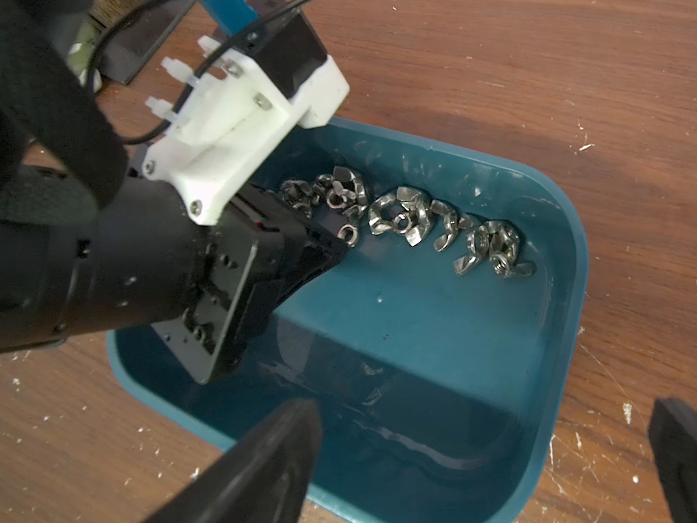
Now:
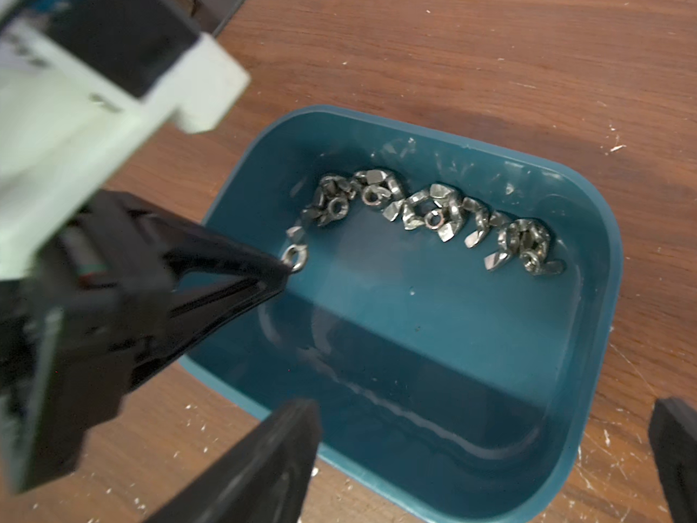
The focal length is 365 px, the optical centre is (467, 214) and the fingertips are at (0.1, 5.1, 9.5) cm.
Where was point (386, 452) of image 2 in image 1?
[350, 470]
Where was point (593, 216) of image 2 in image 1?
[560, 217]
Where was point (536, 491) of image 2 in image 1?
[507, 500]
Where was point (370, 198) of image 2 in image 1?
[335, 201]
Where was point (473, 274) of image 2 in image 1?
[442, 278]
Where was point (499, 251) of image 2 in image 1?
[468, 255]
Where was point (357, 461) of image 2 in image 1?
[316, 483]
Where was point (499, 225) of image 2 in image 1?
[468, 228]
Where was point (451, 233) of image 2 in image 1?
[419, 237]
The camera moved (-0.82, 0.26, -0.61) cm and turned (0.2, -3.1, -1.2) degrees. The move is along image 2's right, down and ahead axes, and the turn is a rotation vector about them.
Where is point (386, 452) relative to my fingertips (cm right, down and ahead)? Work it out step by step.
In image 1: (350, 470)
Lens distortion: small
Corrected for the turn = (350, 470) rotated by (-0.2, 3.1, 1.2) degrees = (366, 466)
Disparity in x = 366 − 386 = -20 px
Pixels from centre = 366 − 467 = -101 px
Depth = (focal length × move right − pixels from centre × move ahead) / disparity = (365 × (-0.82) − (-101) × (-0.61)) / (-20) = (-299.3 − 61.61) / (-20) = -360.91 / (-20) = 18.0 cm
Right of the camera ≈ -4.1 cm
Down from the camera ≈ 11.0 cm
From the fingertips = (right, down, depth) − fingertips = (-4.1, 11.0, 18.0) − (0.1, 5.1, 9.5) = (-4.2, 5.9, 8.5) cm
Is that point where the fingertips would close? no
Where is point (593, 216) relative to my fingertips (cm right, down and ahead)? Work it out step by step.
In image 1: (560, 217)
Lens distortion: small
Corrected for the turn = (560, 217) rotated by (-0.2, 3.1, 1.2) degrees = (581, 221)
Disparity in x = 581 − 593 = -12 px
Pixels from centre = 581 − 467 = 114 px
Depth = (focal length × move right − pixels from centre × move ahead) / disparity = (365 × (-0.82) − 114 × (-0.61)) / (-12) = (-299.3 − (-69.54)) / (-12) = -229.76 / (-12) = 19.1 cm
Right of the camera = (x − centre x) × depth / focal length = (593 − 467) × 19.1 / 365 = 6.6 cm
Down from the camera = (y − centre y) × depth / focal length = (216 − 214) × 19.1 / 365 = 0.1 cm
From the fingertips = (right, down, depth) − fingertips = (6.6, 0.1, 19.1) − (0.1, 5.1, 9.5) = (6.5, -5.0, 9.6) cm
Is that point where the fingertips would close? no
